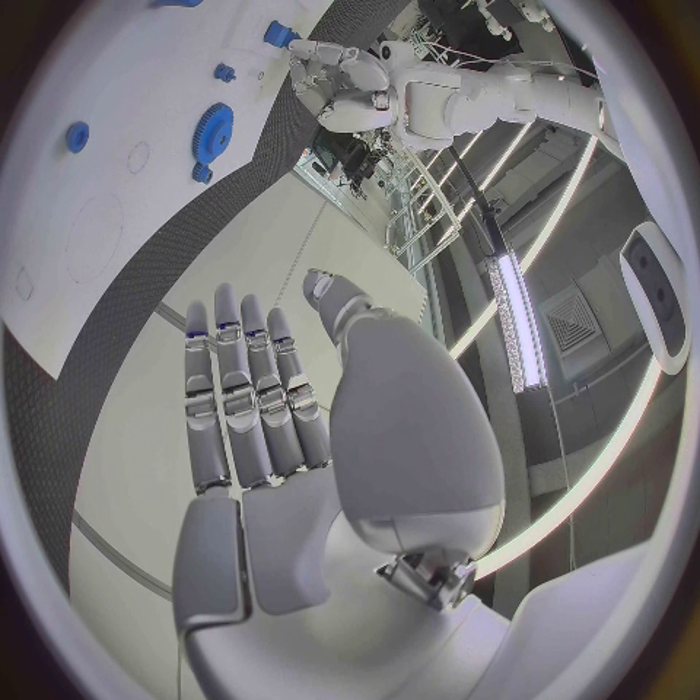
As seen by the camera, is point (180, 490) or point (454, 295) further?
point (454, 295)

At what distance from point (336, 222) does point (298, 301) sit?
1.798 feet

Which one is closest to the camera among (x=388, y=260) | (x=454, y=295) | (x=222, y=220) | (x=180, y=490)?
(x=222, y=220)

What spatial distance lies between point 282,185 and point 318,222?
0.343m

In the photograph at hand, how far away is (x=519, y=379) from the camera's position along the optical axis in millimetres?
448

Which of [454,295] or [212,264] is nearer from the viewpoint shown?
[212,264]

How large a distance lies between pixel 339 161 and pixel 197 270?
5.527 feet

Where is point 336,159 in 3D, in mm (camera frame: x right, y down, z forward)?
(-85, -1707, 1821)

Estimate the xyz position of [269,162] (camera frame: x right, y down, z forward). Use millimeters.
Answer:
(-187, -377, 390)

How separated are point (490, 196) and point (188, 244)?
14.142 ft

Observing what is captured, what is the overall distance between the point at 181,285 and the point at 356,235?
50.20 inches

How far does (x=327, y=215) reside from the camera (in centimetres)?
131.4

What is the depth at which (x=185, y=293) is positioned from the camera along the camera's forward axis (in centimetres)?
103.5

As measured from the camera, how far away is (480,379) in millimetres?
2080

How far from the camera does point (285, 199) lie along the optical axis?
3.941ft

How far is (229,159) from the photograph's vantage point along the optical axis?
8.91 inches

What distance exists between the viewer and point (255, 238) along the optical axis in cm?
117.7

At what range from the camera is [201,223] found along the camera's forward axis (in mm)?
277

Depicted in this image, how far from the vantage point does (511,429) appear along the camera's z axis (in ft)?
5.356

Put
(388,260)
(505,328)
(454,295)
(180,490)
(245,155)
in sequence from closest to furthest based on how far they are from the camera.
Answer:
(245,155) < (505,328) < (180,490) < (388,260) < (454,295)

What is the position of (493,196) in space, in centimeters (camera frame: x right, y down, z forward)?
(275.7, -227.5, 258.9)

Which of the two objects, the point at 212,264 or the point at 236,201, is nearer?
the point at 236,201

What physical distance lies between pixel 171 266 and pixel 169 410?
111.9 centimetres
